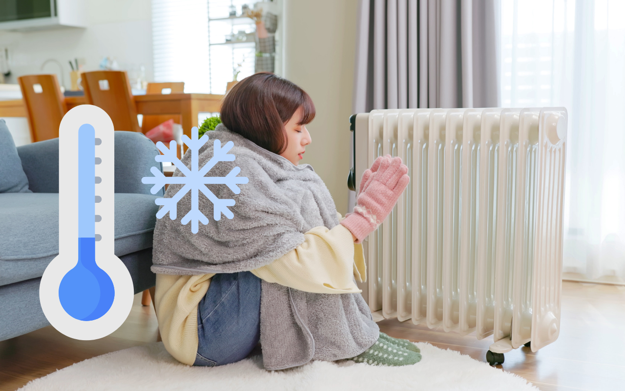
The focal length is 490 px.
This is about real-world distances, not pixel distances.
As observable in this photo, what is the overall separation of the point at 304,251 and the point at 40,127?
2.26m

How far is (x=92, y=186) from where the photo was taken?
38 centimetres

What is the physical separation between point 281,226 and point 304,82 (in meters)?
1.76

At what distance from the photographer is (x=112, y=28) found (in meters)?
4.03

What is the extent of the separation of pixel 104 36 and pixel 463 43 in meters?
3.18

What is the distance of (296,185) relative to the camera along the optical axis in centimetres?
109

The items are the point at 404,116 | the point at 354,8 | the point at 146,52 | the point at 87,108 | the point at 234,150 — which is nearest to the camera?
the point at 87,108

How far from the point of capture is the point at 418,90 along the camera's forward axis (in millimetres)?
2287

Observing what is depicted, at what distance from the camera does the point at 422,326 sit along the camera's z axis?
5.09ft

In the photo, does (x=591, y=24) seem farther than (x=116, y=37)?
No

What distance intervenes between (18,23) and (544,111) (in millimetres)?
4447

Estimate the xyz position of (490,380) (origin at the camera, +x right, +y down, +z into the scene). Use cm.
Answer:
(40, 42, 110)

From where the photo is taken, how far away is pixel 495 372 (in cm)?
114

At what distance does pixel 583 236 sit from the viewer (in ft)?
6.86

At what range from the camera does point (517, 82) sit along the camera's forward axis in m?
2.14

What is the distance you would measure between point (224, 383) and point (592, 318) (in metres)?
1.27

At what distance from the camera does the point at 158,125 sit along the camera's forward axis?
2809 mm

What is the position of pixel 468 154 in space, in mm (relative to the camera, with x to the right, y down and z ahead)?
(407, -107, 1272)

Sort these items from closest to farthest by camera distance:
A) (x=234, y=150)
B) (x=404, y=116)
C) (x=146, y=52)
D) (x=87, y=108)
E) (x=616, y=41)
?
(x=87, y=108), (x=234, y=150), (x=404, y=116), (x=616, y=41), (x=146, y=52)

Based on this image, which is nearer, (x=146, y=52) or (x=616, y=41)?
(x=616, y=41)

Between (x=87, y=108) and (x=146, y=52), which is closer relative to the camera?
(x=87, y=108)

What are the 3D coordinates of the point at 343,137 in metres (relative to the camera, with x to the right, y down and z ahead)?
(0.16, -0.30, 2.53)

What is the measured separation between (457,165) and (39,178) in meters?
1.36
